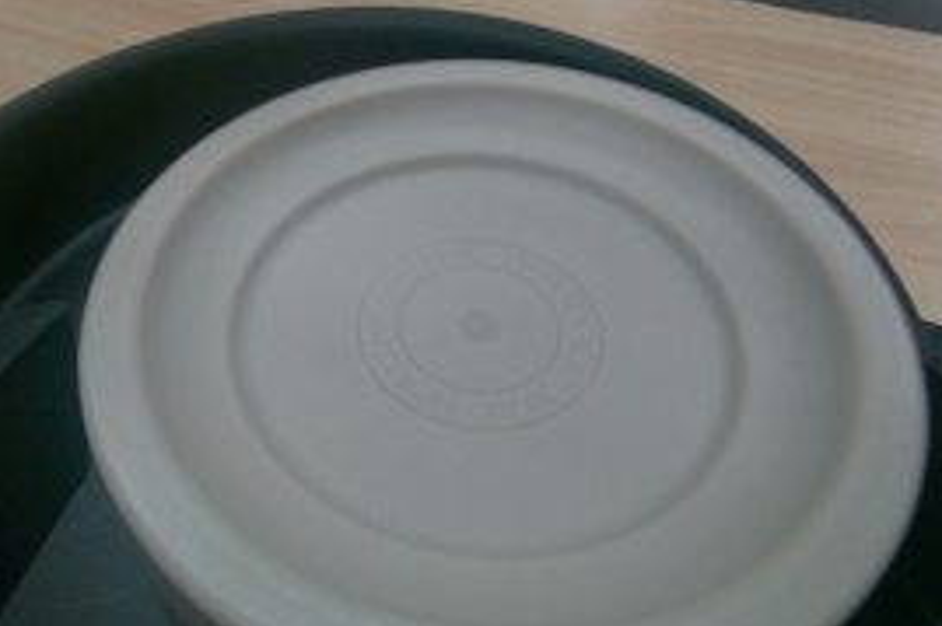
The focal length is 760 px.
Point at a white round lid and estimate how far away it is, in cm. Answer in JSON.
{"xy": [506, 396], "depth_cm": 7.3}
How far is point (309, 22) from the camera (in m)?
0.204
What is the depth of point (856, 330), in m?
0.069
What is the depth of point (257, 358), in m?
0.077
